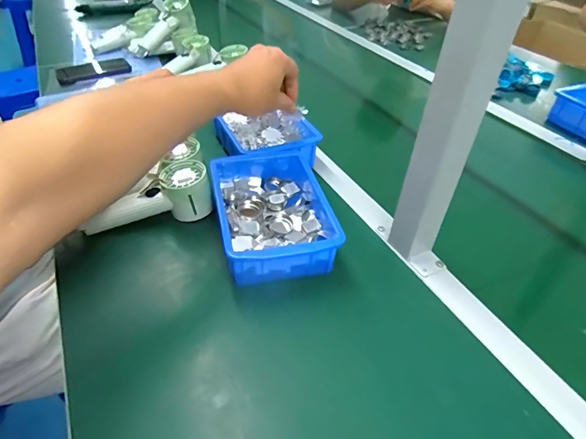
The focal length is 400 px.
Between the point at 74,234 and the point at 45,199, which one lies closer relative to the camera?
the point at 45,199

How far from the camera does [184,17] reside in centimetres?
102.8

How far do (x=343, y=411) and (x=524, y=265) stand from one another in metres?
0.593

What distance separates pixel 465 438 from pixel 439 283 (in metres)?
0.188

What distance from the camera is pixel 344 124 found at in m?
1.734

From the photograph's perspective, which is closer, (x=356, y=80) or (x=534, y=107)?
(x=534, y=107)

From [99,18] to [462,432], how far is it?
150.6 centimetres

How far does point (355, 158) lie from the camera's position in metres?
1.633

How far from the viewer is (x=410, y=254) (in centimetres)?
51.0

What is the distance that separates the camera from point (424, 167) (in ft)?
1.434

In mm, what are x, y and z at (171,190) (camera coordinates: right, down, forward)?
(-159, -38, 522)

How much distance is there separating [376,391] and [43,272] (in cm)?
53.1

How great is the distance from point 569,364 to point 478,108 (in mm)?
887

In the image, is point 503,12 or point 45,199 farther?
point 503,12

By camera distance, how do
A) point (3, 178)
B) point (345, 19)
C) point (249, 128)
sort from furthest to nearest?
point (345, 19) → point (249, 128) → point (3, 178)

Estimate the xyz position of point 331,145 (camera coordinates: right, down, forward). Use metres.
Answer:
(0.168, -0.325, 1.777)

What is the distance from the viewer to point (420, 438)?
0.514 metres

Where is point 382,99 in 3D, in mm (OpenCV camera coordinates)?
(334, -452, 1539)

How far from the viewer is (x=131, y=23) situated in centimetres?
110.8

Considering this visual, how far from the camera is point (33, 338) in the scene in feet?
1.873

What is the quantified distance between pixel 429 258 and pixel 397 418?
0.215 metres

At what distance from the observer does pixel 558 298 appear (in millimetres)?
995

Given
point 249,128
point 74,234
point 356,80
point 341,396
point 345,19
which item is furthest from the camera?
point 356,80
